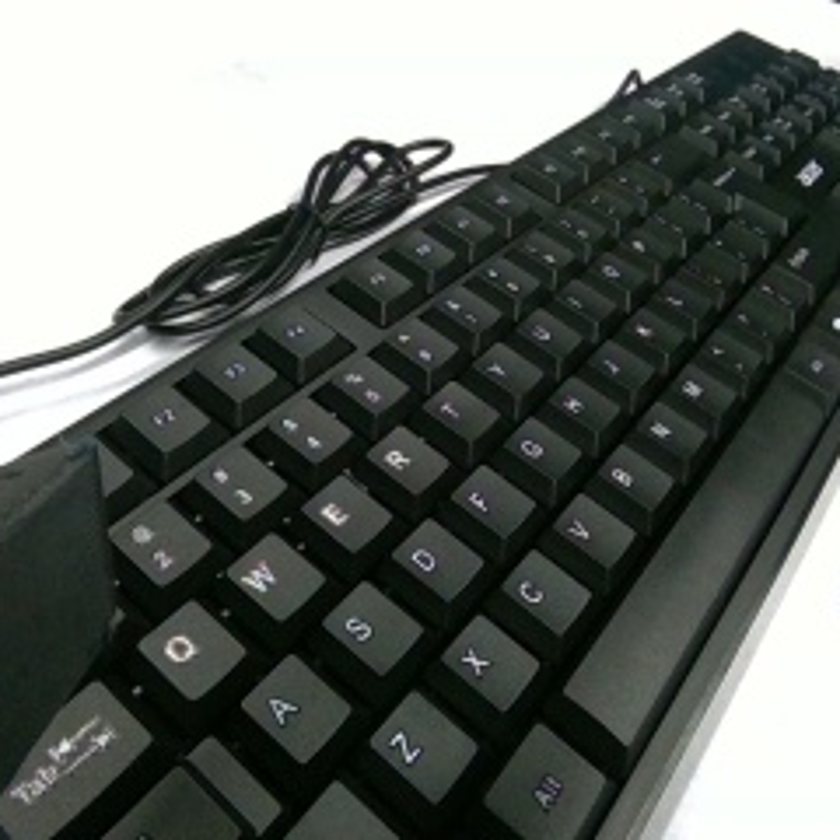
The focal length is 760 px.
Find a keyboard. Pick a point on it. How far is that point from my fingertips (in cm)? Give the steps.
Where the fingertips would meet: at (474, 470), depth ≈ 11.4 cm
Keyboard: at (463, 481), depth ≈ 16.5 cm
Ahead = object depth − fingertip depth = 16.5 − 11.4 = 5.1 cm
Right of the fingertips ≈ 0.2 cm
Down from the fingertips ≈ 0.6 cm
Straight-line distance = √(ahead² + right² + down²) = √(5.1² + 0.2² + 0.6²) = 5.1 cm
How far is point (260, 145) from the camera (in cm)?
27.1
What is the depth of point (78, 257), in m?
0.217
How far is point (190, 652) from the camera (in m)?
0.126
